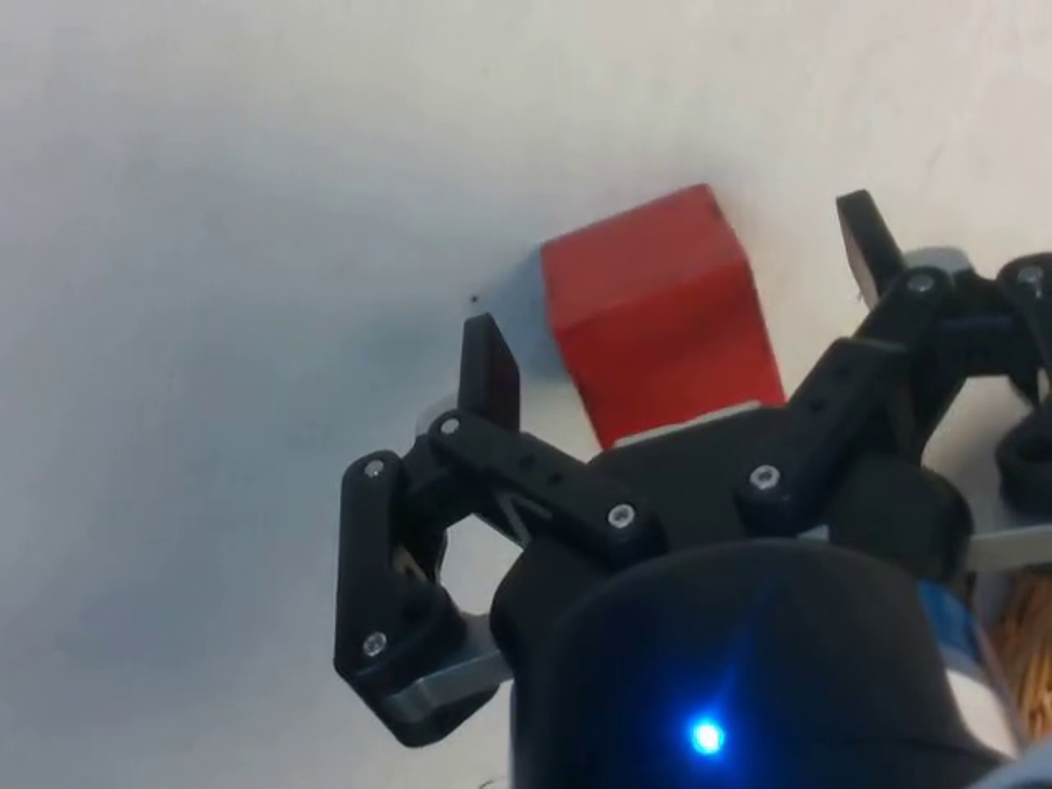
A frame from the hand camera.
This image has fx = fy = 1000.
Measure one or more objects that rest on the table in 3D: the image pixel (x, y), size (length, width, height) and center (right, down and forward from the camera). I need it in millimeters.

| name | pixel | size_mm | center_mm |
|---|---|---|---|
| red block | [656, 319] | [50, 42, 51] | [34, -23, 271] |

